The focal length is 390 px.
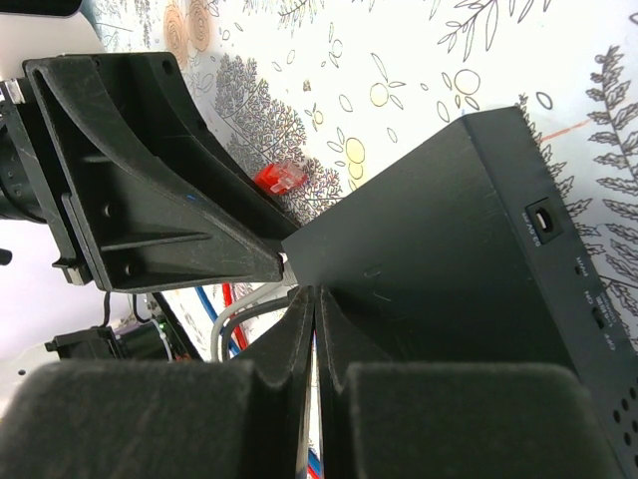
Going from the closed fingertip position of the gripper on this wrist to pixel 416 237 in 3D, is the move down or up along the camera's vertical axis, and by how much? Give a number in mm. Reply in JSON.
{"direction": "up", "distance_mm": 21}

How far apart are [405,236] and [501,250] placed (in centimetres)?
2.8

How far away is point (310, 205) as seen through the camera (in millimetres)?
187

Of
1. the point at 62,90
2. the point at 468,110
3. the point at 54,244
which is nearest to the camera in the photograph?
the point at 468,110

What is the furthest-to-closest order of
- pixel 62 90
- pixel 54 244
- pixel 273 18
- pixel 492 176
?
pixel 54 244 → pixel 273 18 → pixel 62 90 → pixel 492 176

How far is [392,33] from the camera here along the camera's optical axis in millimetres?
123

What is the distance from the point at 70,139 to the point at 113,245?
4.6 cm

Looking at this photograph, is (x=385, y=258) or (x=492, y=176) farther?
(x=385, y=258)

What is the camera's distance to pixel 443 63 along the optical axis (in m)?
0.112

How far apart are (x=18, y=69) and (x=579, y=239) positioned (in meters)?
0.209

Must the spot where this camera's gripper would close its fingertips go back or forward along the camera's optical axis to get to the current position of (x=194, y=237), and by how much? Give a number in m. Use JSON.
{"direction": "forward", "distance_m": 0.021}

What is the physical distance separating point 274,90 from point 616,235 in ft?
0.480

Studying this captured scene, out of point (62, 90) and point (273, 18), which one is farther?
point (273, 18)

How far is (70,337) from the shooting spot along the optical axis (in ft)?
1.489

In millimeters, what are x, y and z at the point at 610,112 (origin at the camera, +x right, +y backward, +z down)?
(64, -85, -29)

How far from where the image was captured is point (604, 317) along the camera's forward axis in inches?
3.62

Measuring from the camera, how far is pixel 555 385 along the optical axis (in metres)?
0.033

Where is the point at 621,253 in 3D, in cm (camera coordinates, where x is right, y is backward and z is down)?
(7.1, -9.1, 0.2)

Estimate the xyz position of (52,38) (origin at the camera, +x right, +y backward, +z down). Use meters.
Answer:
(-0.117, -0.169, -0.090)

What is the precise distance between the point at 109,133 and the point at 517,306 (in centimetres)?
15.2

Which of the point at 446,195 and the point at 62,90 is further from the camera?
the point at 62,90

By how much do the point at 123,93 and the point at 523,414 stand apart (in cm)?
20.2

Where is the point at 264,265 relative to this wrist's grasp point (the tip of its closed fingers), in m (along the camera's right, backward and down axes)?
(-0.022, -0.022, -0.010)

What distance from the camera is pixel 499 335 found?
0.308 ft

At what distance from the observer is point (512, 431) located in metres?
0.031

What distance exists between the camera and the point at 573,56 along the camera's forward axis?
0.087 metres

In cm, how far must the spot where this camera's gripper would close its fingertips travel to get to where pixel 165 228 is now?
7.6
